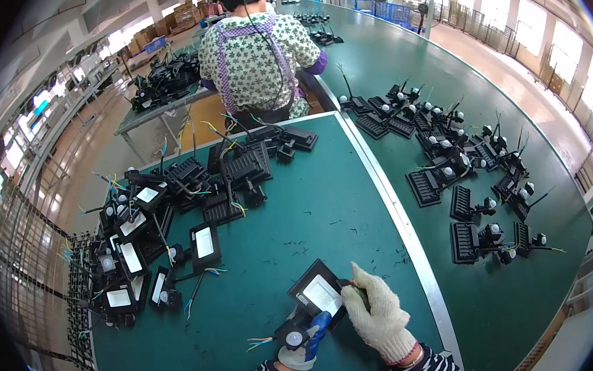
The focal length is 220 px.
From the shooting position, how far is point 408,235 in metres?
0.44

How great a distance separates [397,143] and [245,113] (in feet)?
1.91

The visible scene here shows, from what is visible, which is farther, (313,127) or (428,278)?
(313,127)

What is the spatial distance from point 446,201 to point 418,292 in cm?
27.0

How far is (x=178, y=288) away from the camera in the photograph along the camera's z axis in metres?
0.41

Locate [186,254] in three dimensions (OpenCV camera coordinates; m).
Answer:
(-0.261, 0.161, 0.441)

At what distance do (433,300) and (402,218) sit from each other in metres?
0.21

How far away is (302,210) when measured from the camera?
1.669 ft

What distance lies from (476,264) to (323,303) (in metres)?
0.41

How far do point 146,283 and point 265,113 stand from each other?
693mm

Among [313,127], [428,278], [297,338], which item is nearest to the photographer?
[297,338]

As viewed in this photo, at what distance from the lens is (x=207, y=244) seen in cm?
45.1

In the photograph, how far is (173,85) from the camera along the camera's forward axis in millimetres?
986

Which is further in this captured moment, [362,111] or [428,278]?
[362,111]

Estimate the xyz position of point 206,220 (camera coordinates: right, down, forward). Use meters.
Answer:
(-0.223, 0.085, 0.494)

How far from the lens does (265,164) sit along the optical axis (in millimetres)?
554

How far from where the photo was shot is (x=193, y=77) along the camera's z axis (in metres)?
1.08

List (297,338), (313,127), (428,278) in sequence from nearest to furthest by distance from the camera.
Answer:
1. (297,338)
2. (428,278)
3. (313,127)

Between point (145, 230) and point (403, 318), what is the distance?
600mm

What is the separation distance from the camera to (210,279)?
1.402ft

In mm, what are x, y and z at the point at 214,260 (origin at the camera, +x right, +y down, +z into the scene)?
(-184, 165, 432)

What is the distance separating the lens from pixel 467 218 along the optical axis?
0.42 metres
